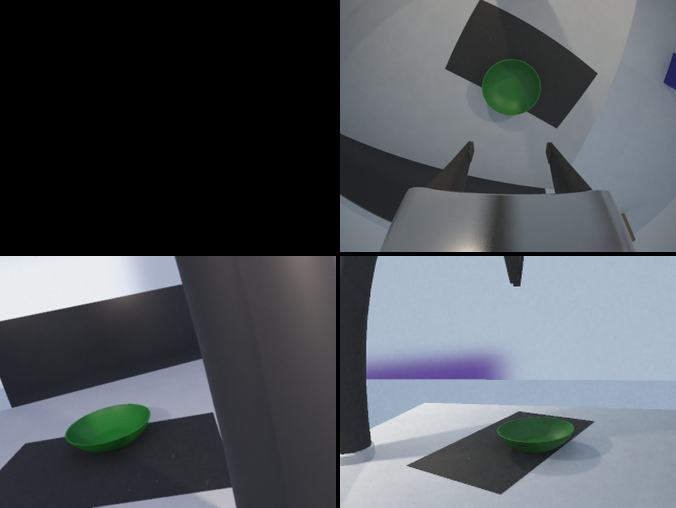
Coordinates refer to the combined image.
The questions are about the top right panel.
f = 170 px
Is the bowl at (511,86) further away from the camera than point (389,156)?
no

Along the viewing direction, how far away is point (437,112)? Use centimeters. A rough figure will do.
50

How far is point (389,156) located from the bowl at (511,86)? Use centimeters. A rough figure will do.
74

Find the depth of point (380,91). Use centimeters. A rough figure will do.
46

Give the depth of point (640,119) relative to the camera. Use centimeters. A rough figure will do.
134

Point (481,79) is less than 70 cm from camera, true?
yes

